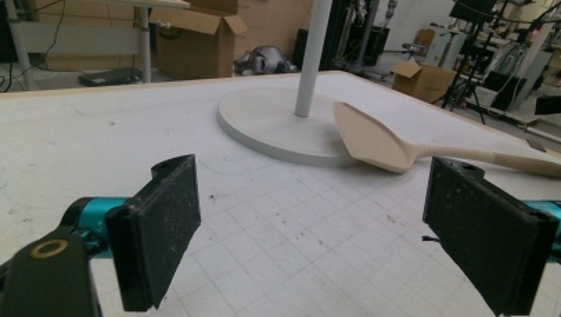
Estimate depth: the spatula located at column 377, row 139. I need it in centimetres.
32.9 centimetres

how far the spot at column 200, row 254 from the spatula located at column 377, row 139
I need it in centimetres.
22.6 centimetres

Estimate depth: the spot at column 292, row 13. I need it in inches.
123.7 inches

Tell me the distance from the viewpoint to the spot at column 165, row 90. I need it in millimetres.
413 millimetres

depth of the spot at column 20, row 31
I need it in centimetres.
145.2 centimetres

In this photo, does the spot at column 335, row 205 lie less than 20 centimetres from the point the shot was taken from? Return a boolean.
False

